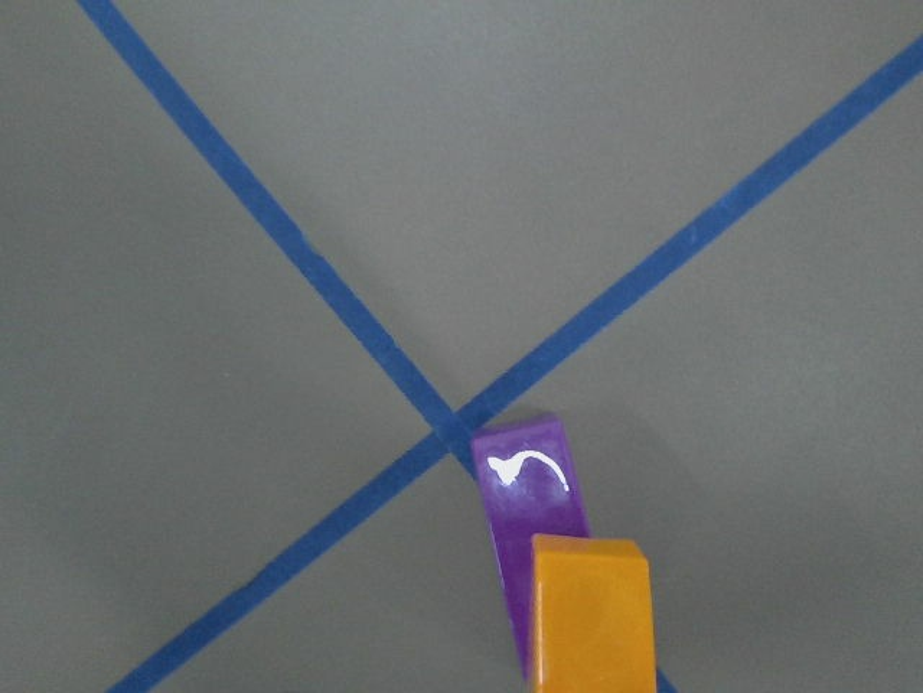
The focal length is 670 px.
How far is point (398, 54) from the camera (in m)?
0.238
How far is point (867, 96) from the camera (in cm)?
22.8
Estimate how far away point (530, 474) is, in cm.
21.6
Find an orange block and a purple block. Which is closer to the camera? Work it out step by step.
Orange block: at (592, 595), depth ≈ 17.8 cm
Purple block: at (527, 480), depth ≈ 21.5 cm
Compare the depths: 17.8 < 21.5
Answer: orange block
